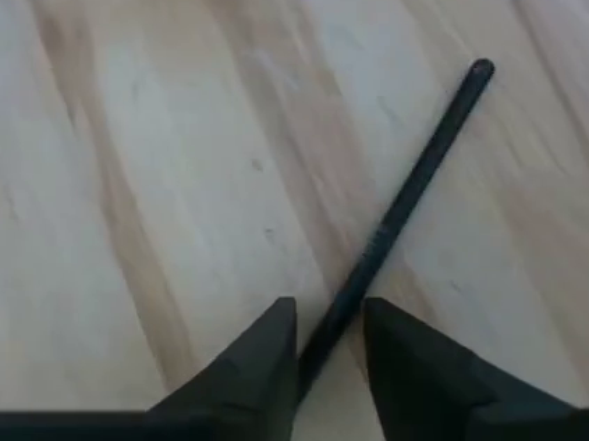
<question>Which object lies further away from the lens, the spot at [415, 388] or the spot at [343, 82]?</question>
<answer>spot at [343, 82]</answer>
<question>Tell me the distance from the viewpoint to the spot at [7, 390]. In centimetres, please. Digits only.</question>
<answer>10.9</answer>
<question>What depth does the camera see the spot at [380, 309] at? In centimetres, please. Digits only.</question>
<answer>9.7</answer>
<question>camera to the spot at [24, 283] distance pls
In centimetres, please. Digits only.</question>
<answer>11.2</answer>
